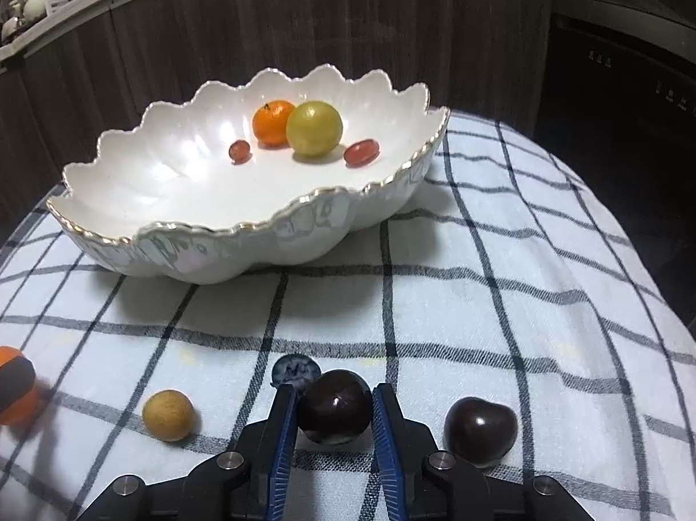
Any idea how wide the dark cherry at (x=336, y=406) is, in inches? Reply in plain English.
=> 1.0in
Checking: how far is the small yellow fruit at (x=168, y=417) from my camera right now, in inches? Reply in plain English.
=> Roughly 5.0in.
